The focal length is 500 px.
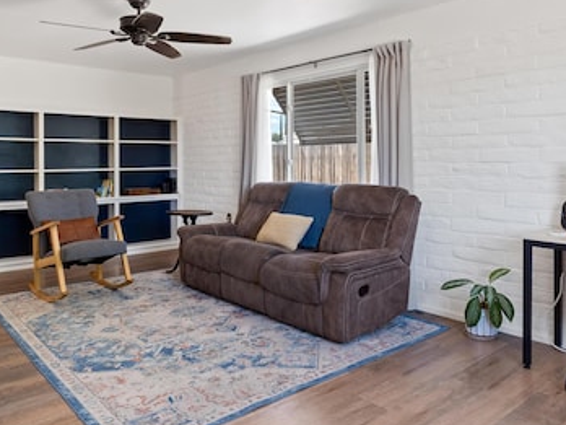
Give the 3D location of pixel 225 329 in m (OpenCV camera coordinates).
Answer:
(-0.40, 0.80, 3.52)

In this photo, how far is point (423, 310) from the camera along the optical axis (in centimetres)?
406

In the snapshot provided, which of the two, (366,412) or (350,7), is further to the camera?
(350,7)

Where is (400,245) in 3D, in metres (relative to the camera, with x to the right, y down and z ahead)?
(0.85, 0.22, 3.66)

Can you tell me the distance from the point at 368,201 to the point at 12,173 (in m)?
4.03

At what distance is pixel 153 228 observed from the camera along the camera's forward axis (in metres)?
6.76

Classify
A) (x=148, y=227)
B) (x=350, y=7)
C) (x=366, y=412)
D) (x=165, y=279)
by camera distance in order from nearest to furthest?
(x=366, y=412) → (x=350, y=7) → (x=165, y=279) → (x=148, y=227)

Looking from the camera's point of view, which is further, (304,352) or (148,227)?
(148,227)

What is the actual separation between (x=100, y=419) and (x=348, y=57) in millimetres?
3502

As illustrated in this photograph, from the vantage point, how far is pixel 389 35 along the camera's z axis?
13.3 feet

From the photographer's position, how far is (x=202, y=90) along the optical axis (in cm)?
625

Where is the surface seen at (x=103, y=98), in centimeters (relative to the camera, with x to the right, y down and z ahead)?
(-228, -145, 613)

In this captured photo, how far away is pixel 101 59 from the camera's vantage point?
5539 mm

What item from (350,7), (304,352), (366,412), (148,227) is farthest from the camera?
(148,227)

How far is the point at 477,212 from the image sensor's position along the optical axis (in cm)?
366

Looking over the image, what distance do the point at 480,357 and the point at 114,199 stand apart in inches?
170

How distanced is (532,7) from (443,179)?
1.33 meters

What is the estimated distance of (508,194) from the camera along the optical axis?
3477 mm

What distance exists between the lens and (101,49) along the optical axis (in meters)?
5.08

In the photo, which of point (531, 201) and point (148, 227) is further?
point (148, 227)

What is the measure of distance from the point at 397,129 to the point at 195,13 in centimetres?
189

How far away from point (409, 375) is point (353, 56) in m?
2.81

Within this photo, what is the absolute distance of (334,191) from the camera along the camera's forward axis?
4.31 metres
